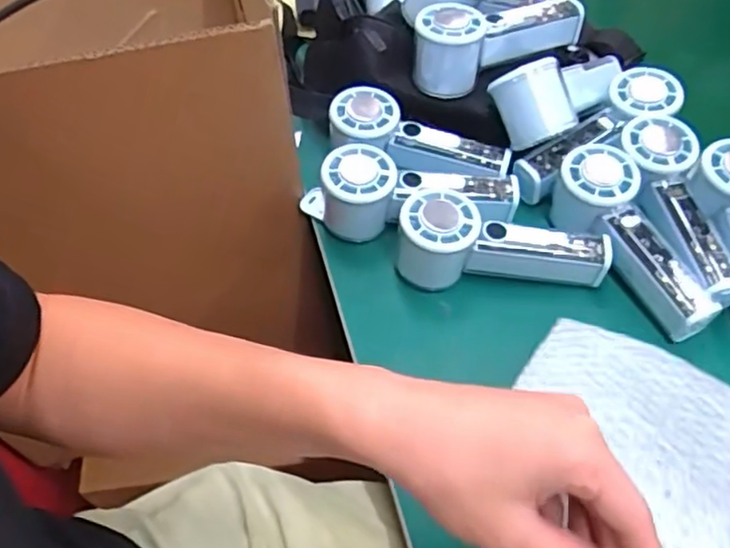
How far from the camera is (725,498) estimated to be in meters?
0.319

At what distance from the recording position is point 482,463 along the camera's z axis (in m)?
0.264

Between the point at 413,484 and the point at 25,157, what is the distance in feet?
1.141

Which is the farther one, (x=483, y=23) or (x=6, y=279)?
(x=483, y=23)

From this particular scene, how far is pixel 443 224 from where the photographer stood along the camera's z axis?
453 mm

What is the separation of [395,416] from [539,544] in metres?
0.080

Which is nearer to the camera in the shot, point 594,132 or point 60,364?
point 60,364

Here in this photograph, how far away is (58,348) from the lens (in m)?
0.347

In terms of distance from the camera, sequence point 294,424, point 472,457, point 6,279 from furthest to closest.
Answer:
point 6,279
point 294,424
point 472,457

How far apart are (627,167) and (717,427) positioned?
204 millimetres

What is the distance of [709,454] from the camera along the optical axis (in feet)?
1.127

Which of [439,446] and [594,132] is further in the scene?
[594,132]

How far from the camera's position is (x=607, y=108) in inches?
20.84

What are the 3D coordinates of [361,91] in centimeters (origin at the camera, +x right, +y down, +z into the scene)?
(-0.3, -15.6, 54.3)

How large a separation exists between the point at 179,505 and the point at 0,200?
0.832 ft

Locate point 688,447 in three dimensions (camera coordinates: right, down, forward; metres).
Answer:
(0.173, 0.092, 0.345)

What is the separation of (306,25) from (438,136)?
0.805ft

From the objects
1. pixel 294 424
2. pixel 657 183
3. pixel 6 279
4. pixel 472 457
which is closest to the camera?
pixel 472 457

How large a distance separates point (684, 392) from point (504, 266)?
15.0 centimetres

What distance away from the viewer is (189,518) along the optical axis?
456 mm

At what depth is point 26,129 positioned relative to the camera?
0.426 metres

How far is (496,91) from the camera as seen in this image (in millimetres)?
508

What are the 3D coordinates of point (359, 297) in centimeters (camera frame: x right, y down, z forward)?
(-0.4, 1.9, 52.8)
